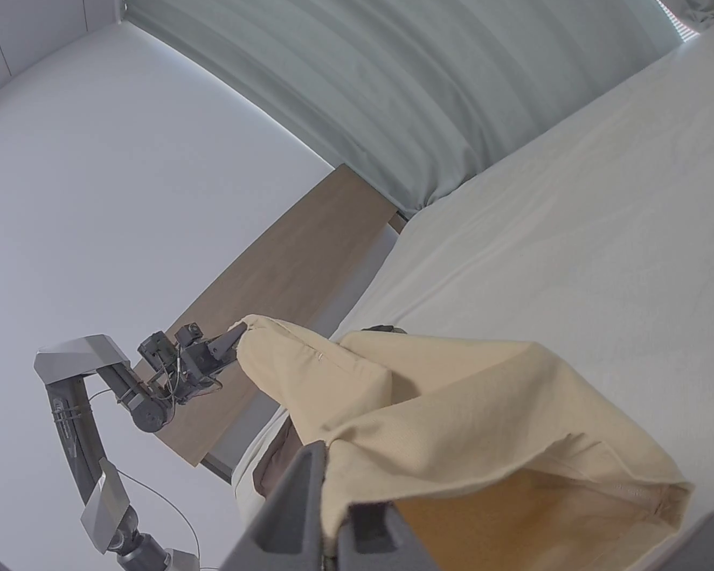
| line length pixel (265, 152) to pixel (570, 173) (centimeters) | 131.8 |
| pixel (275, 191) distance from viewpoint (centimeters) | 128.6 |
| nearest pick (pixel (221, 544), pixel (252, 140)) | pixel (221, 544) |
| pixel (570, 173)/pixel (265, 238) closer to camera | pixel (570, 173) |
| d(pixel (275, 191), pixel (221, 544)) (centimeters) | 154.5 |
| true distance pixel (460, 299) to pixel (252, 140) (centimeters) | 132.6 |
